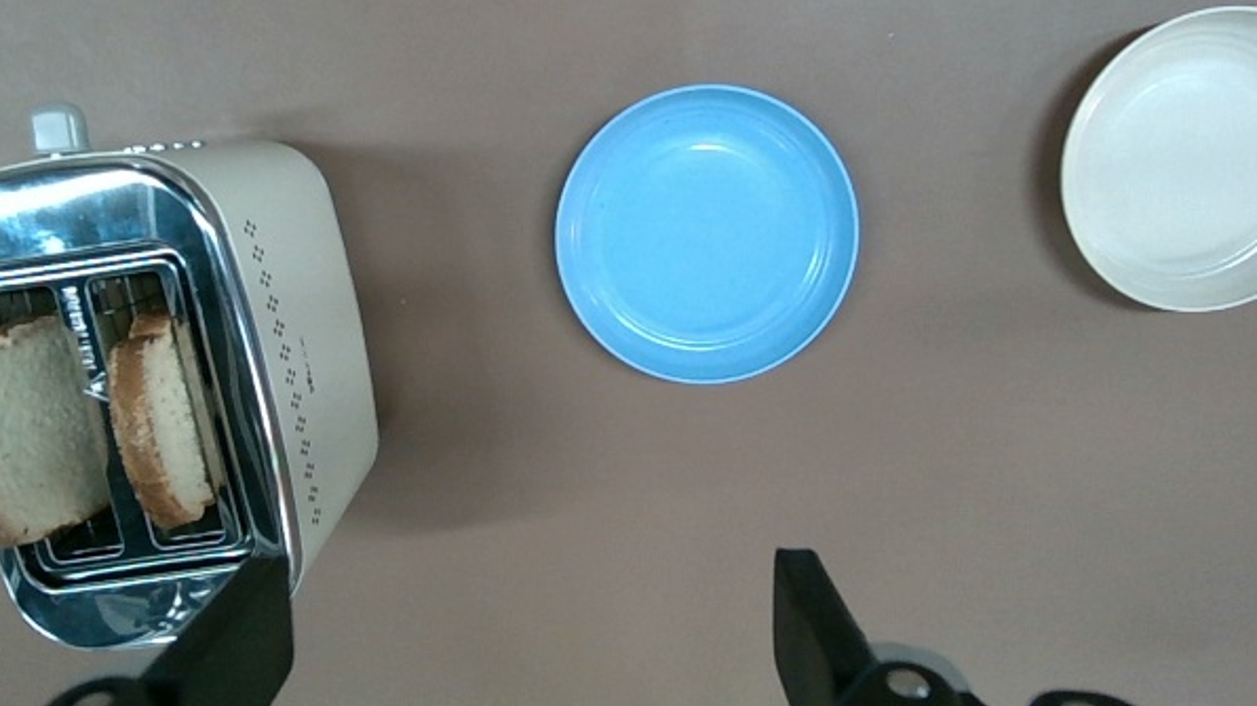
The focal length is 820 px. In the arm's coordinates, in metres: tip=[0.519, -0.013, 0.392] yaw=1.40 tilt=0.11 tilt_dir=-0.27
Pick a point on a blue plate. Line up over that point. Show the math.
Blue plate: at (705, 234)
Spot straight below the gripper: (579, 237)
Error right in the image: about 0.085 m
Error up in the image: about -0.002 m
Image right, in the arm's axes = (cos(yaw), sin(yaw)) = (cos(1.40), sin(1.40)) = (0.170, 0.985)
Image up, in the arm's axes = (-sin(yaw), cos(yaw)) = (-0.985, 0.170)
Move = error right * image right + error up * image up = 0.085 * (0.170, 0.985) + (-0.002) * (-0.985, 0.170) = (0.016, 0.083) m
Goal = tip + move = (0.519, -0.013) + (0.016, 0.083) = (0.535, 0.070) m
Length of the move = sqrt(0.016^2 + 0.083^2) = 0.085 m
Lined up before the move (within 0.02 m)? 0.085 >= 0.02, so no
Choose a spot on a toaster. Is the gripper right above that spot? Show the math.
Toaster: at (214, 234)
Spot straight below the gripper: (579, 237)
Error right in the image: about -0.165 m
Error up in the image: about 0.033 m
Image right, in the arm's axes = (cos(yaw), sin(yaw)) = (cos(1.40), sin(1.40)) = (0.170, 0.985)
Image up, in the arm's axes = (-sin(yaw), cos(yaw)) = (-0.985, 0.170)
Move = error right * image right + error up * image up = -0.165 * (0.170, 0.985) + 0.033 * (-0.985, 0.170) = (-0.061, -0.157) m
Goal = tip + move = (0.519, -0.013) + (-0.061, -0.157) = (0.458, -0.170) m
Length of the move = sqrt((-0.061)^2 + (-0.157)^2) = 0.168 m
Lined up (within 0.02 m)? 0.168 >= 0.02, so no
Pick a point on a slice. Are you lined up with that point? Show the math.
Slice: at (13, 445)
Spot straight below the gripper: (579, 237)
Error right in the image: about -0.258 m
Error up in the image: about -0.060 m
Image right, in the arm's axes = (cos(yaw), sin(yaw)) = (cos(1.40), sin(1.40)) = (0.170, 0.985)
Image up, in the arm's axes = (-sin(yaw), cos(yaw)) = (-0.985, 0.170)
Move = error right * image right + error up * image up = -0.258 * (0.170, 0.985) + (-0.060) * (-0.985, 0.170) = (0.015, -0.264) m
Goal = tip + move = (0.519, -0.013) + (0.015, -0.264) = (0.534, -0.277) m
Length of the move = sqrt(0.015^2 + (-0.264)^2) = 0.264 m
Lined up (within 0.02 m)? 0.264 >= 0.02, so no
